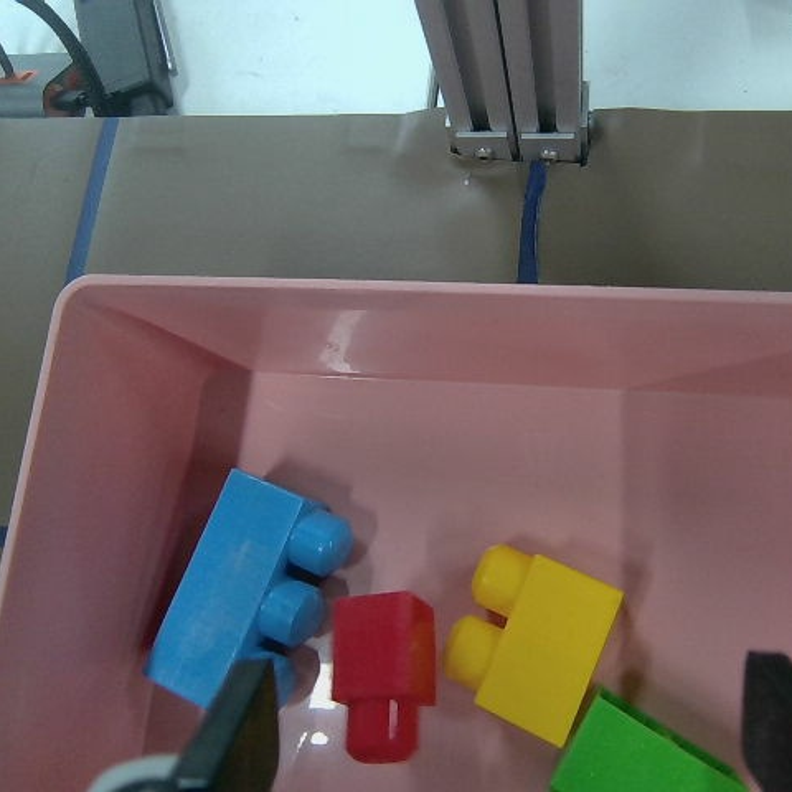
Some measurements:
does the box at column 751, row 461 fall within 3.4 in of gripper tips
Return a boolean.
False
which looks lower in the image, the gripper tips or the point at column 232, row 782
The point at column 232, row 782.
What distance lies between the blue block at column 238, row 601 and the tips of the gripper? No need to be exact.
Roughly 7 in.
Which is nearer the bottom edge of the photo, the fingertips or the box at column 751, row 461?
The fingertips.
